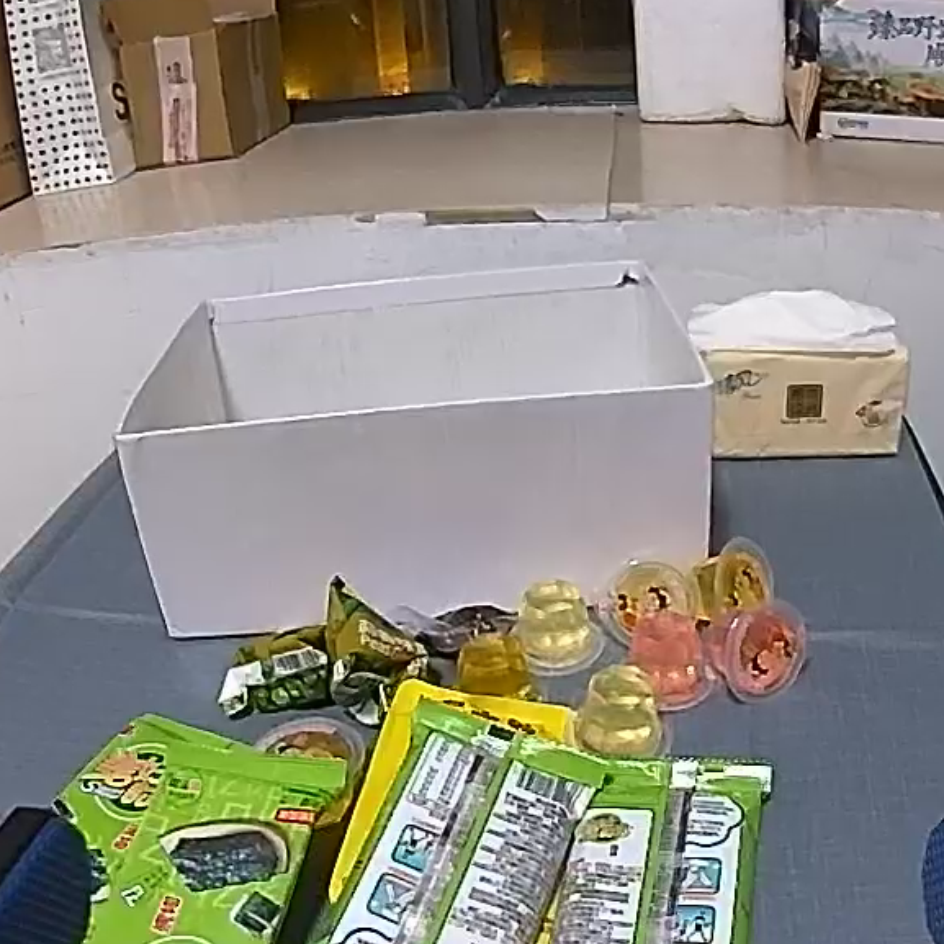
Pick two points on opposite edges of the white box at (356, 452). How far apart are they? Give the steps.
Real size ≈ 28.1 cm
Opposite edges: (123, 477), (712, 415)
Size in pixels = sqrt((712 - 123)^2 + (477 - 415)^2) = 592 px
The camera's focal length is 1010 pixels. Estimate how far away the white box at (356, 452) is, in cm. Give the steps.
Depth = focal length * real size / size in pixels = 1010 * 28.1 / 592 = 47.9 cm
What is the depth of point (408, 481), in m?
0.47
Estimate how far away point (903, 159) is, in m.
0.85
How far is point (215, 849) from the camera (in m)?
0.35
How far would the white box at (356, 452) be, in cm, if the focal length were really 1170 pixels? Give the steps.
Depth = focal length * real size / size in pixels = 1170 * 28.1 / 592 = 55.5 cm
